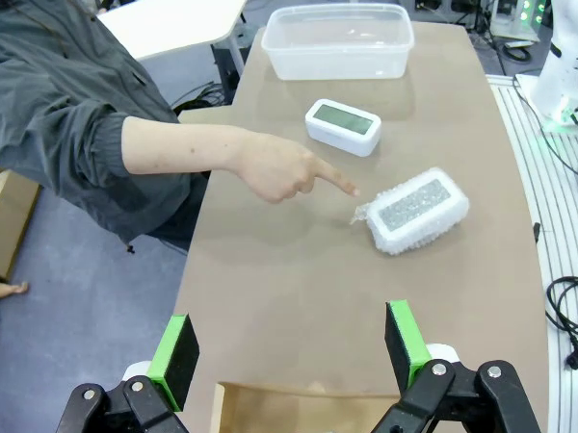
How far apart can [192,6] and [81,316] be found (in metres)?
1.595

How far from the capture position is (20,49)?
1.311 feet

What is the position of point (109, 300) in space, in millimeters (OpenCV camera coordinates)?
(-929, 435, 1613)

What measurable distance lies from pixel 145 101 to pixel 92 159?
29.8 centimetres

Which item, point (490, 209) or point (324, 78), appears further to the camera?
point (324, 78)

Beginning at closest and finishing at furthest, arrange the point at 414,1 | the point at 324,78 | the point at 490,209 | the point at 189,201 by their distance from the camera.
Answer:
the point at 490,209, the point at 324,78, the point at 189,201, the point at 414,1

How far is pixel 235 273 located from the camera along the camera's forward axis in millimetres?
557

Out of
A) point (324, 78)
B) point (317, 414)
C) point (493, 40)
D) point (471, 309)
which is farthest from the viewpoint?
point (493, 40)

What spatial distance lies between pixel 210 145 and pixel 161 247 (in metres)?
1.433

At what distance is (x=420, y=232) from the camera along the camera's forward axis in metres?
0.486

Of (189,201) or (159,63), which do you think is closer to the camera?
(189,201)

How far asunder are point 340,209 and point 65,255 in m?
1.904

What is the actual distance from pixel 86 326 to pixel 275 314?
1535 millimetres

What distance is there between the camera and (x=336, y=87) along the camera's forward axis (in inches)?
29.07

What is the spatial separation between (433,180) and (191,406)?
0.505m

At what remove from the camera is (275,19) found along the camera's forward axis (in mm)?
769

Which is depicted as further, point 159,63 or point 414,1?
point 159,63

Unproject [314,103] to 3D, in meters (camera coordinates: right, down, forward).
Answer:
(0.055, -0.243, 0.723)

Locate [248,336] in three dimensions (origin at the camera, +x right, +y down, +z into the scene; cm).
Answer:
(-6.1, 18.0, 50.2)

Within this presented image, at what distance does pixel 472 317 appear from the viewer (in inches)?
17.93

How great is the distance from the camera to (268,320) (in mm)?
509

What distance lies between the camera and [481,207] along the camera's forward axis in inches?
21.27

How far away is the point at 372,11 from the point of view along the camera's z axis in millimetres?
747
